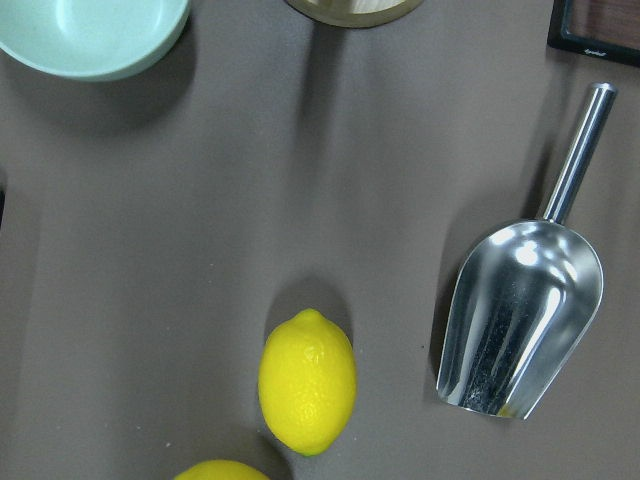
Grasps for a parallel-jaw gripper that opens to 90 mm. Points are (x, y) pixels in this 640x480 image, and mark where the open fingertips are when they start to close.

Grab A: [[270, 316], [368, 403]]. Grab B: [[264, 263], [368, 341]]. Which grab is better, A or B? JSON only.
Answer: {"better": "A", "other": "slips"}

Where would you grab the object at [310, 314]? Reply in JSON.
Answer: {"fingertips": [[242, 386], [370, 370]]}

